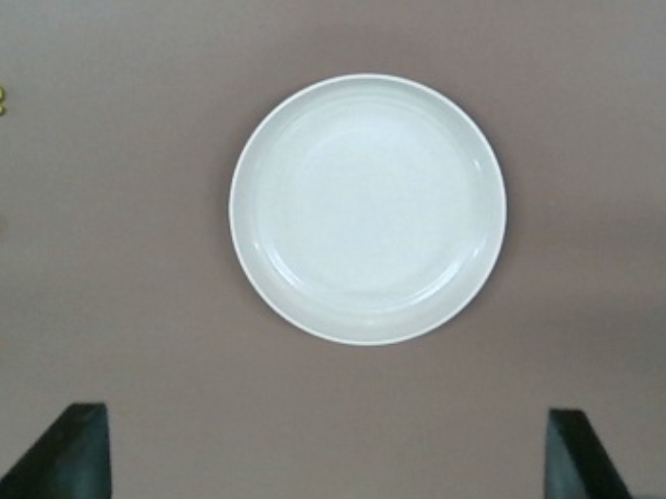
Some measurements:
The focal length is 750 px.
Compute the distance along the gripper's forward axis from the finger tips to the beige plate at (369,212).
Looks like 387mm.
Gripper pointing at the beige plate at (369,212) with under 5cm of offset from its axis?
Yes
